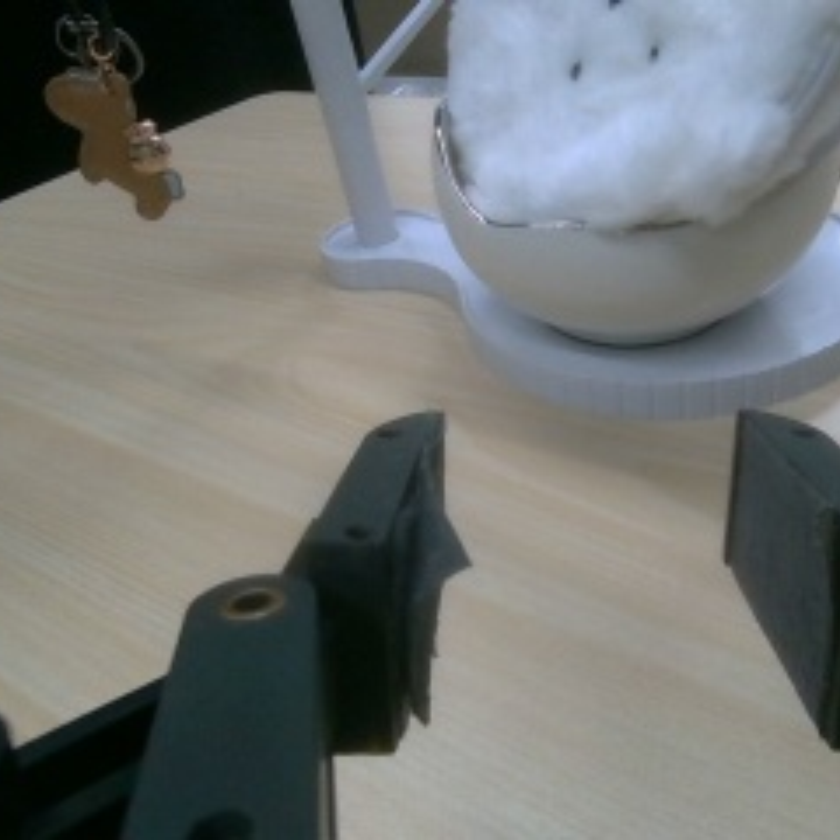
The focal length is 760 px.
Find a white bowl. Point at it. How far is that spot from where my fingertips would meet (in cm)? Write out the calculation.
Where the fingertips would meet: pixel (580, 464), depth: about 11.2 cm
White bowl: pixel (642, 285), depth: about 22.3 cm
Ahead = object depth - fingertip depth = 22.3 - 11.2 = 11.1 cm
Right of the fingertips: about 2.7 cm
Down from the fingertips: about -4.6 cm
Distance = sqrt(ahead^2 + right^2 + down^2) = sqrt(11.1^2 + 2.7^2 + (-4.6)^2) = 12.3 cm
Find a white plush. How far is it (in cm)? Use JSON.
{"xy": [642, 110], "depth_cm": 20.7}
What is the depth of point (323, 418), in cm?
28.0
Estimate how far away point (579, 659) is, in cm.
18.6
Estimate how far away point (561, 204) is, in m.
0.22
